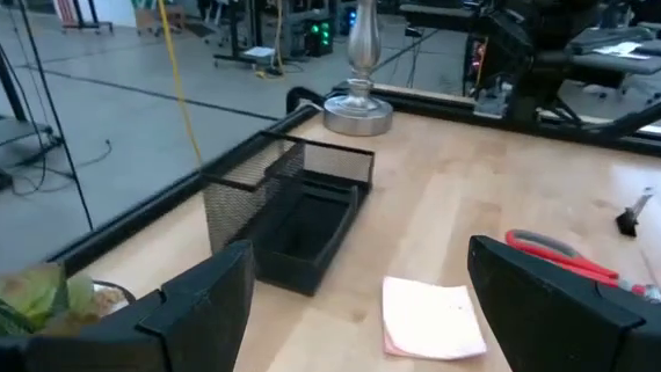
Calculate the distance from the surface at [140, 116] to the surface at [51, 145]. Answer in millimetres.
656 millimetres
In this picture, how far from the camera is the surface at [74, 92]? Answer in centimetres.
328.7 centimetres
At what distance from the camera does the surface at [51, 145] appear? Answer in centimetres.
234.1 centimetres
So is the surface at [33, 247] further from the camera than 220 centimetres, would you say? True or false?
false
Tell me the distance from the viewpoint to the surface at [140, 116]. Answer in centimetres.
284.0 centimetres
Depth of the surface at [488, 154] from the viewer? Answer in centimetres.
59.9 centimetres
